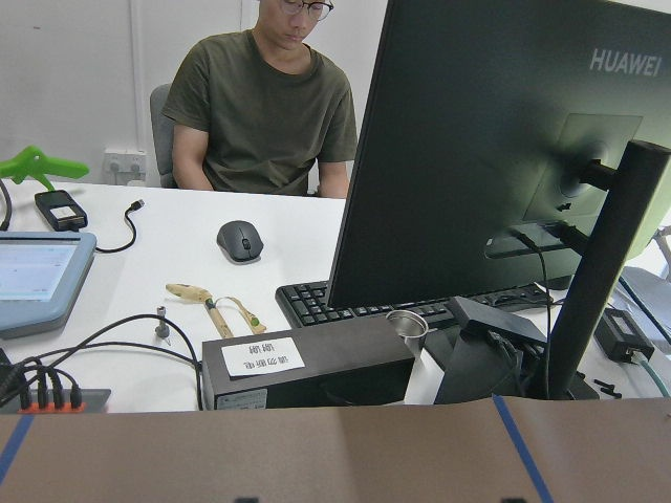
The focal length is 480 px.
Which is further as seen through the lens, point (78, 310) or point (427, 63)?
point (78, 310)

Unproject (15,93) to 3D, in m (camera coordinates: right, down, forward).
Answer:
(-1.299, -0.632, 1.950)

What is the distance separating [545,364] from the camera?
0.527 m

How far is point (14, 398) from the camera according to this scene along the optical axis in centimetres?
47.5

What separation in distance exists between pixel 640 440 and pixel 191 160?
1098 millimetres

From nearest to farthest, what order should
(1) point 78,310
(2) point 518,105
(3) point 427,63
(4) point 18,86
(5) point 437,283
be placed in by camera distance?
1. (3) point 427,63
2. (2) point 518,105
3. (5) point 437,283
4. (1) point 78,310
5. (4) point 18,86

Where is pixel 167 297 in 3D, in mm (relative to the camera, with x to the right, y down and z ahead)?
(-243, 67, 694)

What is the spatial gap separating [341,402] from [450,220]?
0.714 feet

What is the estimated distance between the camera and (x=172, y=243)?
824mm

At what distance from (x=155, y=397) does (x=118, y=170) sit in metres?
1.852

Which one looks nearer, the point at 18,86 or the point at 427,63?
the point at 427,63

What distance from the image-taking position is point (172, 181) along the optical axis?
135.3 centimetres

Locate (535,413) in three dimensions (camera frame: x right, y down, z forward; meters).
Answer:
(0.183, 0.151, 0.446)

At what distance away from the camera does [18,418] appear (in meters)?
0.372

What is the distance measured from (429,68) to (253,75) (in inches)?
36.82

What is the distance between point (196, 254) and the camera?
80.4 cm

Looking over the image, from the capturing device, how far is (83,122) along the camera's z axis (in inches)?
80.73

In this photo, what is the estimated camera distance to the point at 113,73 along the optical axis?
1.980 m

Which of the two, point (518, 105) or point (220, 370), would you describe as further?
point (220, 370)

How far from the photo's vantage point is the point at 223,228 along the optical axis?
83.7cm

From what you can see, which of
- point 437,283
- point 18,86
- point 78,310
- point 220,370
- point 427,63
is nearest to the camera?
point 427,63

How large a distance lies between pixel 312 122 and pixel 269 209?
1.335 ft

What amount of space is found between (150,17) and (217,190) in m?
1.089
